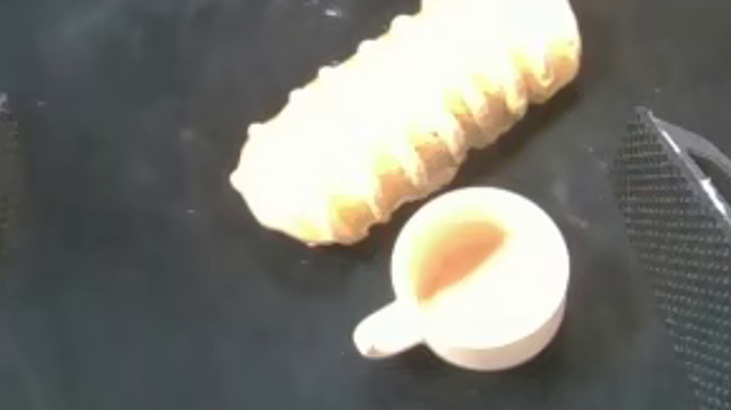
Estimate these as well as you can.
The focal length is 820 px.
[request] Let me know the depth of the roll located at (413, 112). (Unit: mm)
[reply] Somewhere near 313 mm.
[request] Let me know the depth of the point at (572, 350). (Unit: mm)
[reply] Somewhere near 297 mm.
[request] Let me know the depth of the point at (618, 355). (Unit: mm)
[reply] Somewhere near 293 mm.
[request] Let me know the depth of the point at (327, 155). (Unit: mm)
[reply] Somewhere near 312 mm.
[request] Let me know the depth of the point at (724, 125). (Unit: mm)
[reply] Somewhere near 320 mm.
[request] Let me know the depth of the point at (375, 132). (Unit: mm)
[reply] Somewhere near 311 mm.
